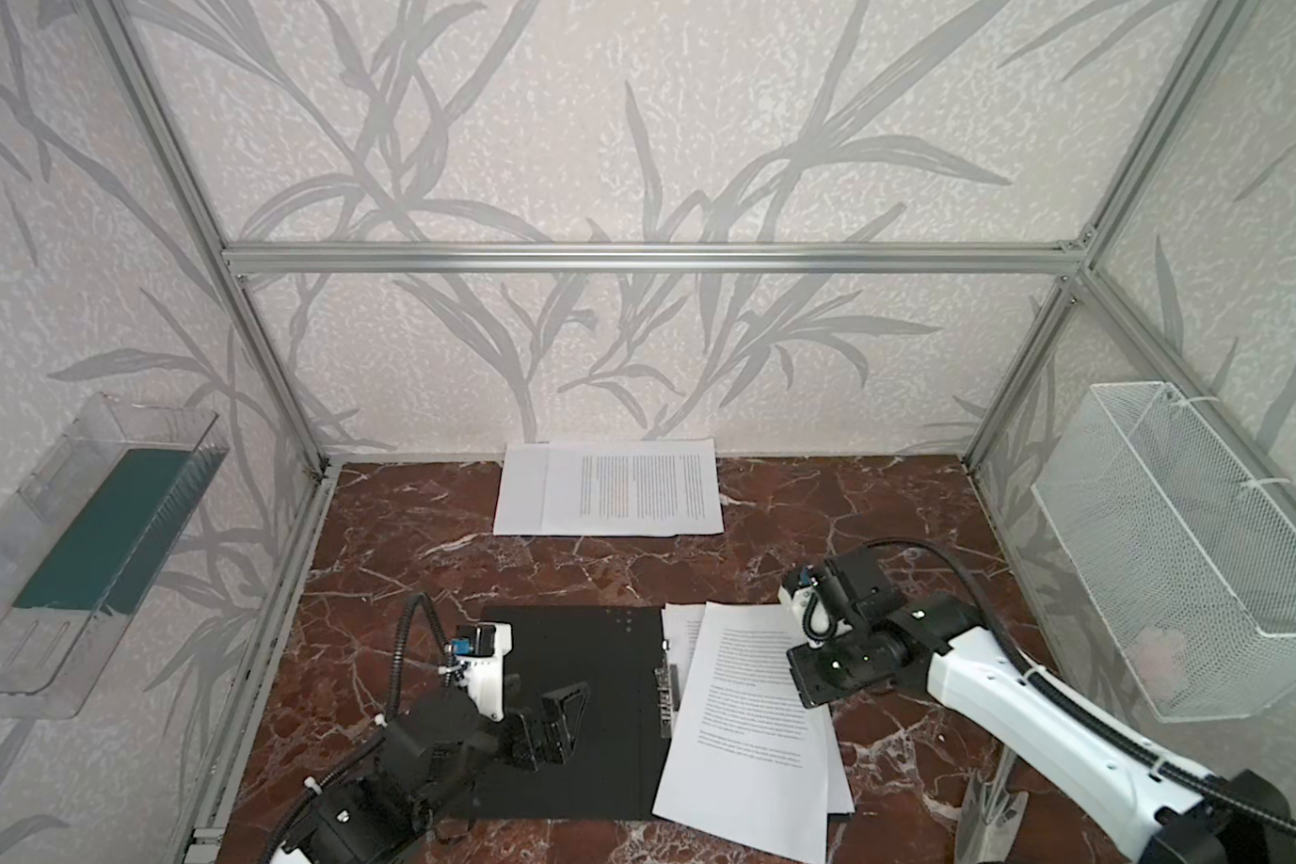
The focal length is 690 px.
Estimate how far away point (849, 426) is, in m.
1.241
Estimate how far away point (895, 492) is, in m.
1.201
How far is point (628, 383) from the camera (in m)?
1.159
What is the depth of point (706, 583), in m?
1.070
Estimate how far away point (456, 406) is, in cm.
119.0
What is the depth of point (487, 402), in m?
1.187
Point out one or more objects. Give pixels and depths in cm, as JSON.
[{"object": "white wire mesh basket", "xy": [1225, 610], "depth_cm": 62.9}, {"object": "silver metal folder clip", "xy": [664, 676], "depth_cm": 96.0}]
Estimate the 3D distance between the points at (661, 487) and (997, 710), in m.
0.733
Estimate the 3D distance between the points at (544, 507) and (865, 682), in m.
0.628
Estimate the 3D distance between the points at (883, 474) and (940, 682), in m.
0.728
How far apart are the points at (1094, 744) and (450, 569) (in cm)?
85.7
